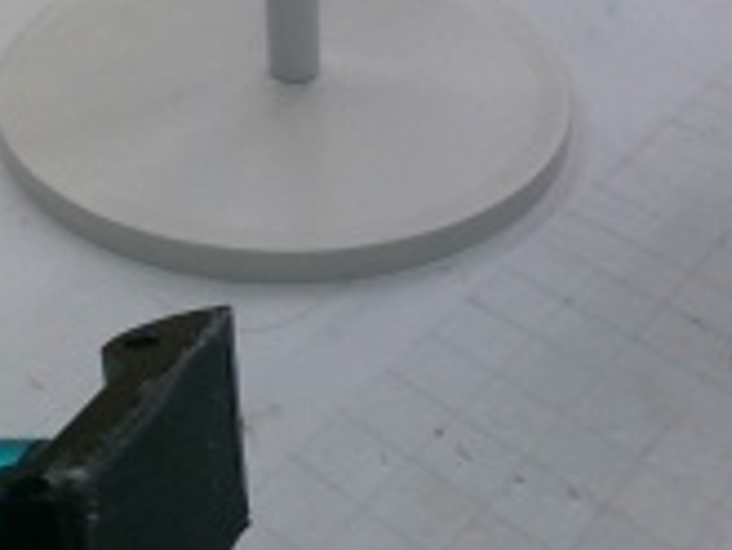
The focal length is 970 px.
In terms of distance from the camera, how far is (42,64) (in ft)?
1.201

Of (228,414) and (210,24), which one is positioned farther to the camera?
(210,24)

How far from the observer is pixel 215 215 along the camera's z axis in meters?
0.306

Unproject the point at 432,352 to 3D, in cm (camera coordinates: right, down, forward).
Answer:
(2.0, 2.3, 27.8)

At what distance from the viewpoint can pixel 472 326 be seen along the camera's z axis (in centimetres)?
28.7

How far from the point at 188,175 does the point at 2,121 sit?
0.069 m

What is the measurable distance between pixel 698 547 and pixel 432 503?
2.66 inches

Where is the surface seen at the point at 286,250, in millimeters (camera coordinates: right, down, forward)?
(-23, -7, 293)

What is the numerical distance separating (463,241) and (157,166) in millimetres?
102

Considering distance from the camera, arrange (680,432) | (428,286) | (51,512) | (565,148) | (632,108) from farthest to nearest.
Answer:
1. (632,108)
2. (565,148)
3. (428,286)
4. (680,432)
5. (51,512)

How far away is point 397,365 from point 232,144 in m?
0.106

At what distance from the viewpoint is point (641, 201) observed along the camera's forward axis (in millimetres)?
334

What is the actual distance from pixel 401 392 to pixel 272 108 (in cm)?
13.0

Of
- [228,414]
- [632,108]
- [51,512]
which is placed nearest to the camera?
[51,512]

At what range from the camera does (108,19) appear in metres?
0.391

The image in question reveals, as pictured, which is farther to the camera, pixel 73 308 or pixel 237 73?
pixel 237 73

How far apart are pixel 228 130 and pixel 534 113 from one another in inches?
4.34

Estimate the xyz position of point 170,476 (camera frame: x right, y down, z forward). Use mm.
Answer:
(-16, 17, 82)

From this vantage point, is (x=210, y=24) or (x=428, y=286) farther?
(x=210, y=24)

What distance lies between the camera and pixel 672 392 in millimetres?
268

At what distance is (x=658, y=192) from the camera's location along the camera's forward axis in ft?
1.108

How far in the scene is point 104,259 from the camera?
1.003ft

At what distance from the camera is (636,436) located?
0.256 meters
